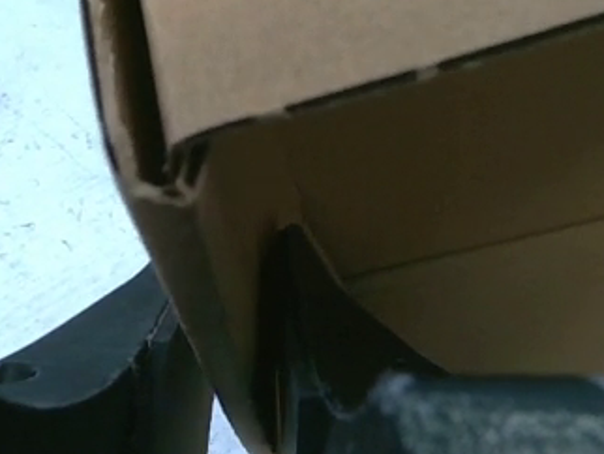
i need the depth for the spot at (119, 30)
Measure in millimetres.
Looks like 73 millimetres.
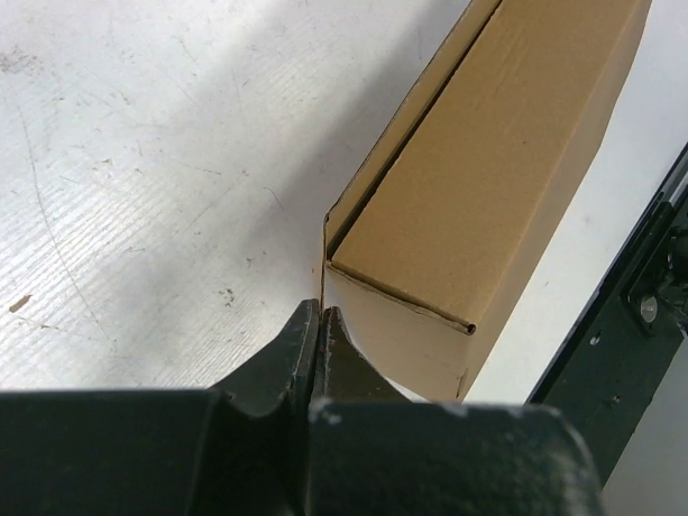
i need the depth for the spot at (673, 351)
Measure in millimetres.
Looks like 511 millimetres.
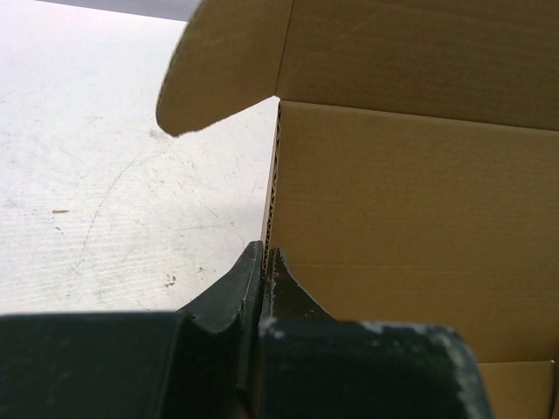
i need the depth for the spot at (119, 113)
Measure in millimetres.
Looks like 372 millimetres.
